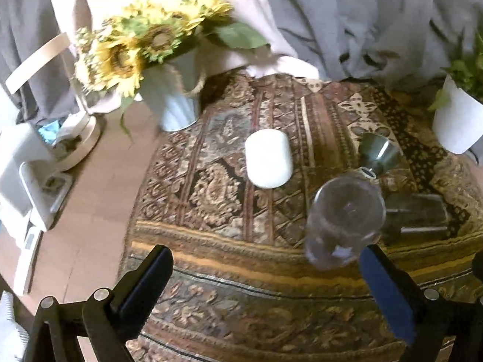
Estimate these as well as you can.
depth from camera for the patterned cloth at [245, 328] About 8.9 in.
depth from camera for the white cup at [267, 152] About 12.3 in.
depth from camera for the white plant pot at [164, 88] About 13.5 in.
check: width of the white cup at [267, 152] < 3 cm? No.
